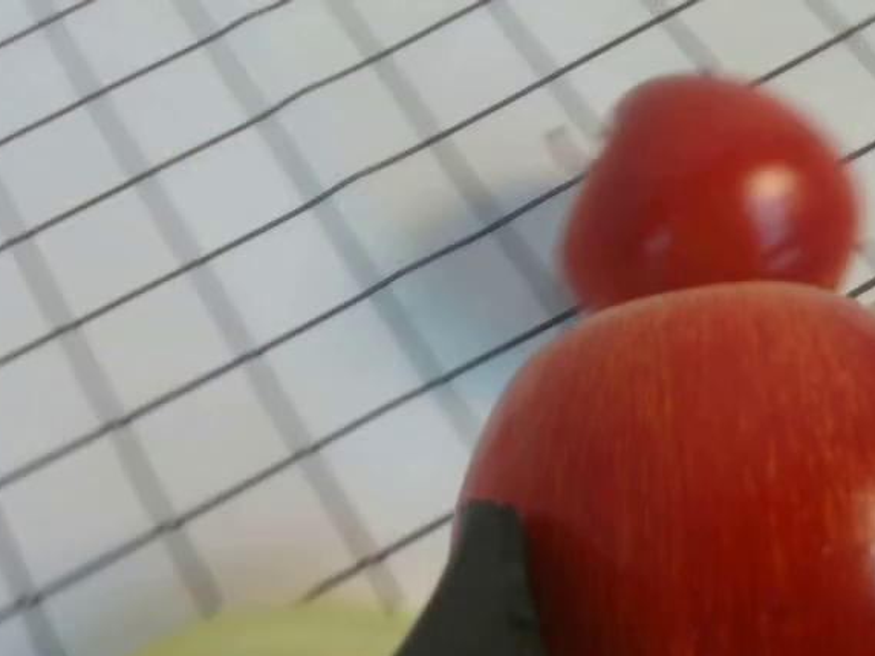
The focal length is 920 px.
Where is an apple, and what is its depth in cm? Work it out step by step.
Position in the image: (712, 187)
Opposite edges: (578, 197), (847, 172)
Span in pixels = √((847 - 578)² + (197 - 172)²) = 270 px
Actual span ≈ 6.7 cm
Distance from the camera = focal length · actual span / span in pixels = 920 · 6.7 / 270 = 22.8 cm
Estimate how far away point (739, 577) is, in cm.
8.6
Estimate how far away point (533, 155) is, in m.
0.32
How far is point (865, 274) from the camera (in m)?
0.29
